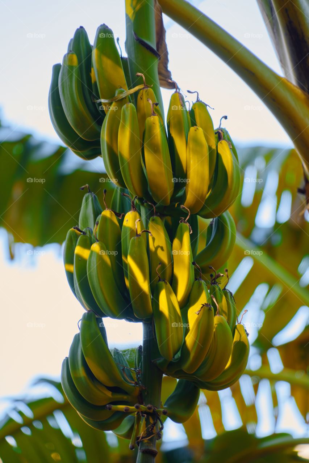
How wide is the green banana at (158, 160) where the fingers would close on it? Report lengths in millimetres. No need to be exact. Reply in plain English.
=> Probably around 39 mm.
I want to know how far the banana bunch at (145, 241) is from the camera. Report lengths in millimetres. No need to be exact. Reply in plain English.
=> That's 1087 mm.
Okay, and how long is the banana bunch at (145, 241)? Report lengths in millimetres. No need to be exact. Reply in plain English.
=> It's about 653 mm long.
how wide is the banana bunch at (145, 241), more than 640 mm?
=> no
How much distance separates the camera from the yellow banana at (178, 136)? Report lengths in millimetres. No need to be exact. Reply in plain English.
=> I'd say 1148 mm.
